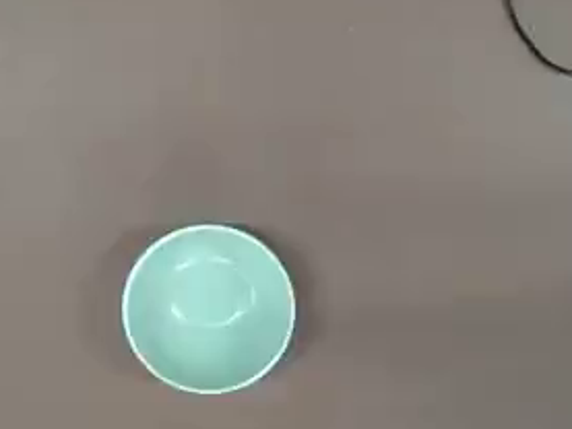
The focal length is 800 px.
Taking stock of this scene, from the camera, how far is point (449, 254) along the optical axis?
0.62 m

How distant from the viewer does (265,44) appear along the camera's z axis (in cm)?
59.7

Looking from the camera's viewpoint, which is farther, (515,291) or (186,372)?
(515,291)

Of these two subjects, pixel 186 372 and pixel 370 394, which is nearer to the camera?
pixel 186 372

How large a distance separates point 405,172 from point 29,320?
12.12 inches

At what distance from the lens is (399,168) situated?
61.2 cm

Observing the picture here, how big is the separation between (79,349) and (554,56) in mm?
420

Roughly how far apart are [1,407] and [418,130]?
1.262ft

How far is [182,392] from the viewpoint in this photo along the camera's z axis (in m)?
0.62

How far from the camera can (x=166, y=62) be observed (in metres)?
0.59

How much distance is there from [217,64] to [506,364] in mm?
319

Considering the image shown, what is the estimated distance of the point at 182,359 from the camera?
58.7 centimetres

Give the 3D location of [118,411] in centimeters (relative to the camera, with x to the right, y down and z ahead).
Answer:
(-13.1, 15.4, 61.3)

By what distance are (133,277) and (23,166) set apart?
0.12 metres

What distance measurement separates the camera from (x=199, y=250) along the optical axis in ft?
1.93

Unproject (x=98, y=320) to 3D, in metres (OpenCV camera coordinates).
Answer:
(-0.145, 0.082, 0.606)

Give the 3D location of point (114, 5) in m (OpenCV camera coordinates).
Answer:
(-0.126, -0.154, 0.586)

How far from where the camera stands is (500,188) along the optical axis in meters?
0.62

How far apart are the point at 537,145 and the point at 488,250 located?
0.284 ft

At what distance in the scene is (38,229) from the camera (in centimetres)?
59.6
